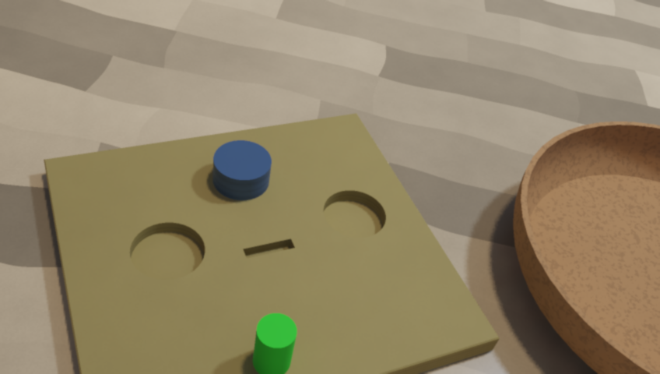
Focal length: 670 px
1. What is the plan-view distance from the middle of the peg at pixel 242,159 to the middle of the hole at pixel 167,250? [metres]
0.05
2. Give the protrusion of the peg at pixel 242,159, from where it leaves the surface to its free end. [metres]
0.01
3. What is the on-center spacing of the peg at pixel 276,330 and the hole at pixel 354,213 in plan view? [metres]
0.08
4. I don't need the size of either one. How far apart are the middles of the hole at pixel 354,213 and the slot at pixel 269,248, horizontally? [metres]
0.04
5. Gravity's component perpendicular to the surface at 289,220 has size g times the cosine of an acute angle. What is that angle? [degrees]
0
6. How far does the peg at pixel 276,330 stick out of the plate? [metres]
0.02
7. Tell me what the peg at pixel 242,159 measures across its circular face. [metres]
0.02
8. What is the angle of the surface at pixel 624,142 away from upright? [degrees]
12
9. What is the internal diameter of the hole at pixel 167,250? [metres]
0.03
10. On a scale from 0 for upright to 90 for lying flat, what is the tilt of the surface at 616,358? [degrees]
2
